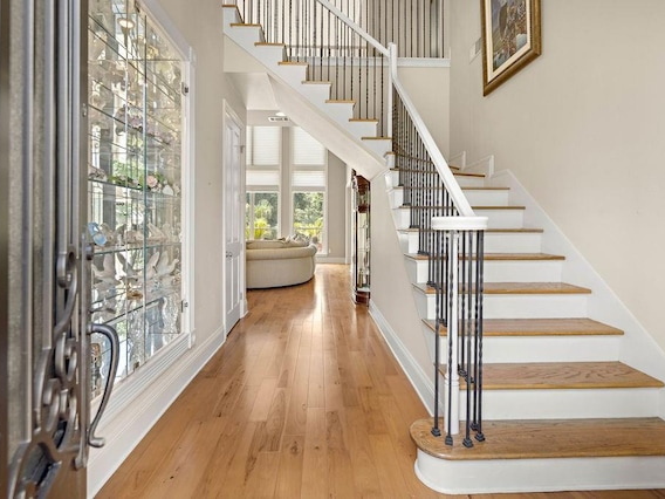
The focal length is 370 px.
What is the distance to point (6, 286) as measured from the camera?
47cm

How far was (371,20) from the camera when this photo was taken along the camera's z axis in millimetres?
6144

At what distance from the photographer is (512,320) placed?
2.25 metres

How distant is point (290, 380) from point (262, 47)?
2997mm

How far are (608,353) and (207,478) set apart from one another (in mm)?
2159

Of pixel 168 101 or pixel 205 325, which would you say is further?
pixel 205 325

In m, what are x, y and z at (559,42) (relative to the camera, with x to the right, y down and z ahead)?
(1.66, -1.52, 2.71)

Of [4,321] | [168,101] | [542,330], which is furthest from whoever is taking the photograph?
[168,101]

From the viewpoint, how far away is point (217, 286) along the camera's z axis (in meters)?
3.26

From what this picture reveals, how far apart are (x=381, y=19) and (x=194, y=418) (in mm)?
6285

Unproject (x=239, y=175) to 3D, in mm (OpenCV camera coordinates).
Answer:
(-1071, -854, 4209)

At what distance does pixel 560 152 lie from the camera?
2.68 meters

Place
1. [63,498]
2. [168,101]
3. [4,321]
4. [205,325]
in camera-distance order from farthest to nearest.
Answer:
[205,325] → [168,101] → [63,498] → [4,321]

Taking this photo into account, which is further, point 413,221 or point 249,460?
point 413,221

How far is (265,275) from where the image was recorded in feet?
21.0

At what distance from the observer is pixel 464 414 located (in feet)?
5.90

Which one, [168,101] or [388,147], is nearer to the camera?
[168,101]

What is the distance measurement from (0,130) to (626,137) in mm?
2669

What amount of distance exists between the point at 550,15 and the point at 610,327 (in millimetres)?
2342

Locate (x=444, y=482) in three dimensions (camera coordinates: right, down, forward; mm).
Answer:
(467, 971, 1538)

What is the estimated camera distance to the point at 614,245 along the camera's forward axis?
216 cm

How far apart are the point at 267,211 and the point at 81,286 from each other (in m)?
10.9

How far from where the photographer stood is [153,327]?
2.30 meters
